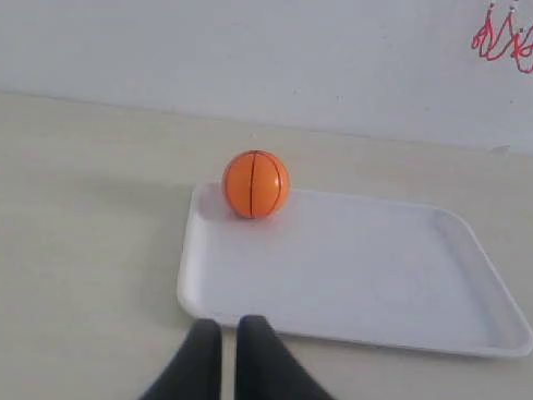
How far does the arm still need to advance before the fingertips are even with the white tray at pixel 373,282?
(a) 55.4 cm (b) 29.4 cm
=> b
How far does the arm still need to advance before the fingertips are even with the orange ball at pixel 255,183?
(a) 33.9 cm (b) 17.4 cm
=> a
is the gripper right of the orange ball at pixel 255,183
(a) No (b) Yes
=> a
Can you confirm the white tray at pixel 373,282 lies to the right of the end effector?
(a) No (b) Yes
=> b
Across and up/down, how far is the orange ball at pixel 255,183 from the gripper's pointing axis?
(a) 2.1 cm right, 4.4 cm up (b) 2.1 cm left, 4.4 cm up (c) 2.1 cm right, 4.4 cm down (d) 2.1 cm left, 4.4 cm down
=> c
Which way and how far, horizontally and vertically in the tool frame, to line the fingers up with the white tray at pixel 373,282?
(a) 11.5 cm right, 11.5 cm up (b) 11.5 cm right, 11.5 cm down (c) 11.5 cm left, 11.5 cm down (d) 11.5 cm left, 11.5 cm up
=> b
